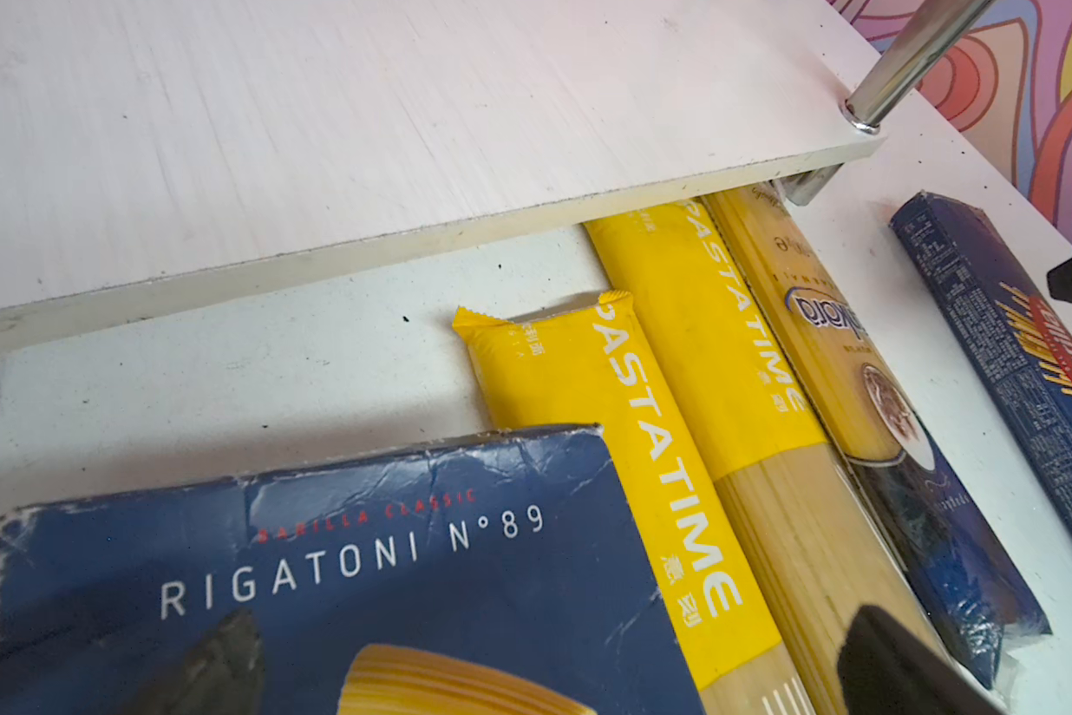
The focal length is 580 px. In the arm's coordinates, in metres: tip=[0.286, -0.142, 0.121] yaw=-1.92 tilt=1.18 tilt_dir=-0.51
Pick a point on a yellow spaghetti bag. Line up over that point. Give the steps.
Yellow spaghetti bag: pixel (570, 366)
Where the gripper would land: (467, 697)
Error right in the picture ≈ 0.043 m
Error up in the picture ≈ 0.113 m
Picture right, in the arm's axes = (cos(yaw), sin(yaw)) = (cos(-1.92), sin(-1.92)) = (-0.342, -0.940)
Picture up, in the arm's axes = (-sin(yaw), cos(yaw)) = (0.940, -0.342)
Move = error right × picture right + error up × picture up = 0.043 × (-0.342, -0.940) + 0.113 × (0.940, -0.342) = (0.092, -0.079) m
New position = tip + move = (0.286, -0.142) + (0.092, -0.079) = (0.378, -0.221) m
Length of the move = √(0.092² + (-0.079)²) = 0.121 m
Lined up already (within 0.02 m)? 0.121 ≥ 0.02, so no
